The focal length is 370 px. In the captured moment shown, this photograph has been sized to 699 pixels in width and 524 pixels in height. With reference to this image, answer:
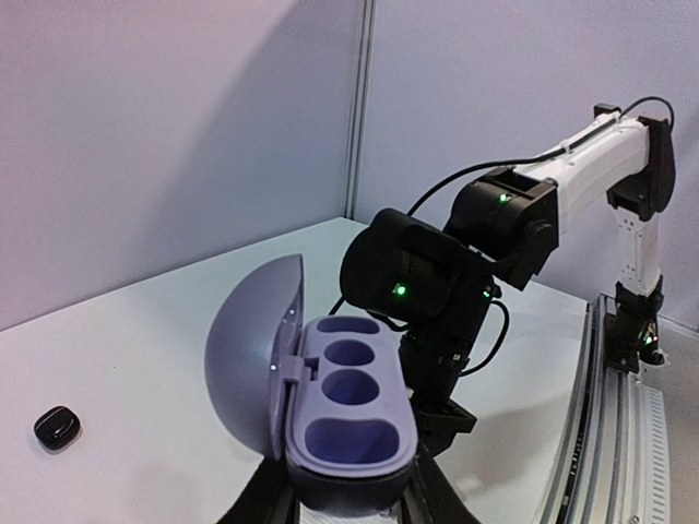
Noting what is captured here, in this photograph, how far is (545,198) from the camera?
0.25m

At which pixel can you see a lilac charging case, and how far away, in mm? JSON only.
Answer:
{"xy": [350, 409], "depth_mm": 71}

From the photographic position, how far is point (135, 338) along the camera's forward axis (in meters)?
0.47

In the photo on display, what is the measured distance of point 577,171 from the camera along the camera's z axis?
0.884ft

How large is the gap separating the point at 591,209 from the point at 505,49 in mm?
416

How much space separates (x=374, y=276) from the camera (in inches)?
9.49

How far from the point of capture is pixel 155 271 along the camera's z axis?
65.0 cm

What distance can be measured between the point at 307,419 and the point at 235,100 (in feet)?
2.39

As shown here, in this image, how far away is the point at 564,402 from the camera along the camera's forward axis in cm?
42.3

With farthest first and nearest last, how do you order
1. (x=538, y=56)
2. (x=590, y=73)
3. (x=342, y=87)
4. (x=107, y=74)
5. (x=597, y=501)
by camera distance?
1. (x=342, y=87)
2. (x=538, y=56)
3. (x=590, y=73)
4. (x=107, y=74)
5. (x=597, y=501)

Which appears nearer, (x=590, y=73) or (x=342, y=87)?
(x=590, y=73)

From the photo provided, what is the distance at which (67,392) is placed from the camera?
347 millimetres

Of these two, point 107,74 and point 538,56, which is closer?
point 107,74

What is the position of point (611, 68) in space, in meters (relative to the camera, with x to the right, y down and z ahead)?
(0.570, -0.408, 0.591)

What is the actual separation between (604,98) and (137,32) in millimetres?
913

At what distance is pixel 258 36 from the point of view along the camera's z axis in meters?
0.66

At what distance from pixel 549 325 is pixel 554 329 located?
0.01m

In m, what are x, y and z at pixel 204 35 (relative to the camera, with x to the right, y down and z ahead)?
(-0.259, -0.404, 0.562)
